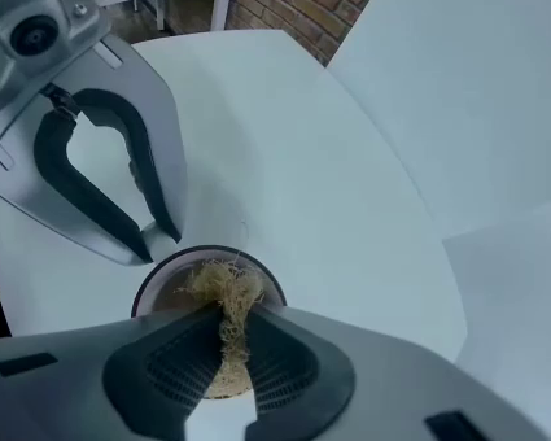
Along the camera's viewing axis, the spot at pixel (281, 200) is 232 mm out.
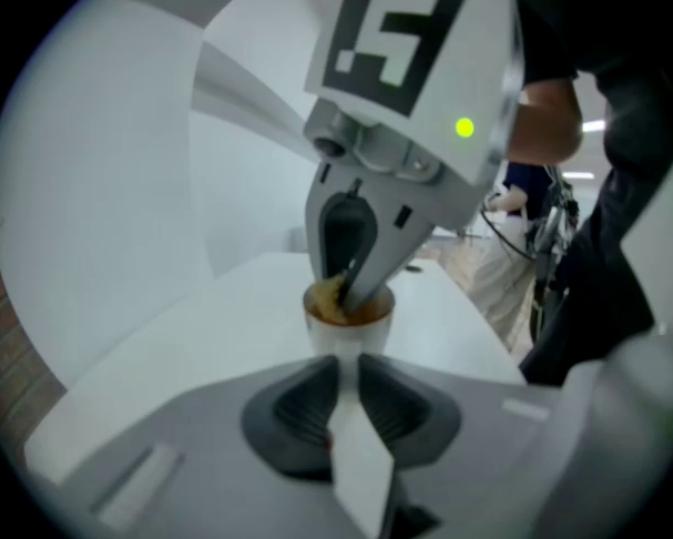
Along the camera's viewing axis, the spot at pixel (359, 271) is 126 mm out.
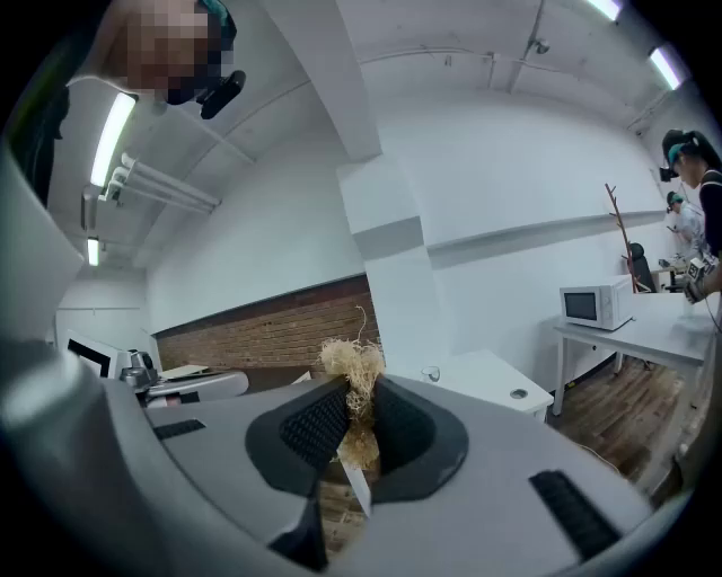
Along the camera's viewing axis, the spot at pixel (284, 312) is 1458 mm out.
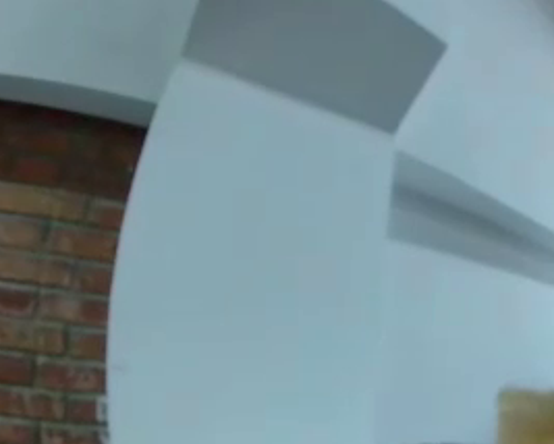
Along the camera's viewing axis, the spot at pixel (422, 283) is 772 mm out.
